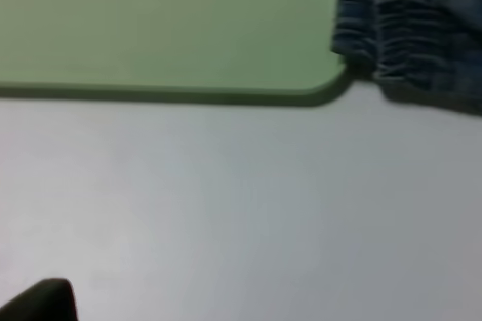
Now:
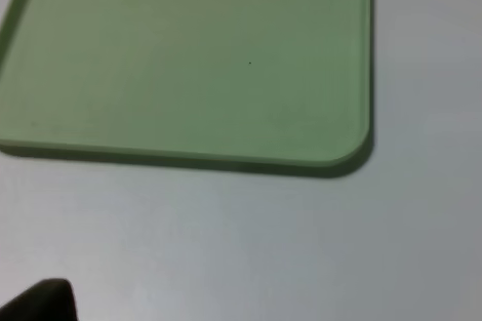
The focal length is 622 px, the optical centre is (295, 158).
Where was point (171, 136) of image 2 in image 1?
[138, 68]
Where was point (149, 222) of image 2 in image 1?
[121, 163]
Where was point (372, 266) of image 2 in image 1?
[359, 198]
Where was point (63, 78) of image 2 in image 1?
[14, 7]
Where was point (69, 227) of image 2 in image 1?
[36, 172]
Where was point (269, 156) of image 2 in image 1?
[245, 86]
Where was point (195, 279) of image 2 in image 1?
[174, 221]
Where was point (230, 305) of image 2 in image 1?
[212, 246]
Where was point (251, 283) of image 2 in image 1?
[234, 222]
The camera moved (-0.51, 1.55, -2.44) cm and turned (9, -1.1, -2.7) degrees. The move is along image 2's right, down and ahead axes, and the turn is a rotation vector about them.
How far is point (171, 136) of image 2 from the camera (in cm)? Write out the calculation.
Same point in image 1: (138, 68)
Lens distortion: small
Without the rotation = (138, 68) rotated by (-9, 1.1, 2.7) degrees = (154, 160)
Disparity in y = 160 - 136 = 24 px
Pixels from centre = 160 - 158 = 2 px
Depth = (focal length * move down - pixels from centre * move ahead) / disparity = (622 * 1.55 - 2 * (-2.44)) / 24 = (964.1 - (-4.88)) / 24 = 968.98 / 24 = 40.4 cm
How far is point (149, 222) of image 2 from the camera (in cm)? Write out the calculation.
Same point in image 1: (121, 163)
Lens distortion: small
Without the rotation = (121, 163) rotated by (-9, 1.1, 2.7) degrees = (129, 253)
Disparity in y = 253 - 222 = 31 px
Pixels from centre = 253 - 158 = 95 px
Depth = (focal length * move down - pixels from centre * move ahead) / disparity = (622 * 1.55 - 95 * (-2.44)) / 31 = (964.1 - (-231.8)) / 31 = 1195.9 / 31 = 38.6 cm
